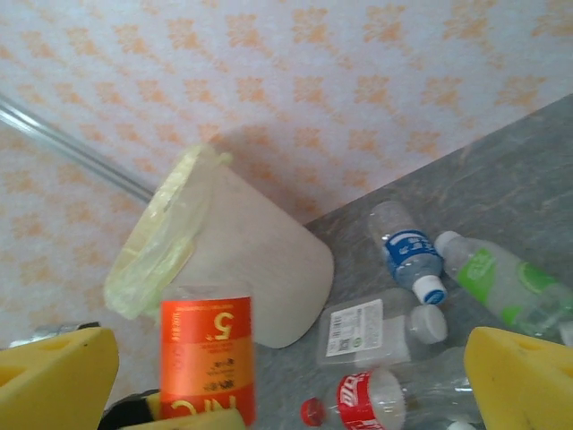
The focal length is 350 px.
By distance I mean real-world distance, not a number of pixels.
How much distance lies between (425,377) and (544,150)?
30.2 cm

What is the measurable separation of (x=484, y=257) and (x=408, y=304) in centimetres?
10.1

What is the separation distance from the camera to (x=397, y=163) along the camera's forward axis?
59.7cm

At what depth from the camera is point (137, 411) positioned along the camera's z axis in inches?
8.50

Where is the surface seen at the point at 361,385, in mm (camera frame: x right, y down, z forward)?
(75, 183, 367)

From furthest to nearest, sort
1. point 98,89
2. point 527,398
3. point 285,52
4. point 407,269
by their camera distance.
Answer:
1. point 98,89
2. point 285,52
3. point 407,269
4. point 527,398

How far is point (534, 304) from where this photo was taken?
11.17 inches

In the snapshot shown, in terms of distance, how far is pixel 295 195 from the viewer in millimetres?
738

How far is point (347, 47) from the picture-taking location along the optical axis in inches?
18.17

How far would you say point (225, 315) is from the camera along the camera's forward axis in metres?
0.206

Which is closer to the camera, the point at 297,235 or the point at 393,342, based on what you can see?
the point at 393,342

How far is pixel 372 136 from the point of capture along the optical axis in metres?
0.566

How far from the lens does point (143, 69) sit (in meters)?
0.573

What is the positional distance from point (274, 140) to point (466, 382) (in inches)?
18.30

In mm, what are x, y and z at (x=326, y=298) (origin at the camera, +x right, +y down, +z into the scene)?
(60, 144, 583)

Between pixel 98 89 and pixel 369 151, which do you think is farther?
pixel 98 89

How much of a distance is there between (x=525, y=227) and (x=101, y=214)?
79.2cm

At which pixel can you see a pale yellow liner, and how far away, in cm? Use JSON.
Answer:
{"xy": [157, 251], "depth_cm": 44.0}
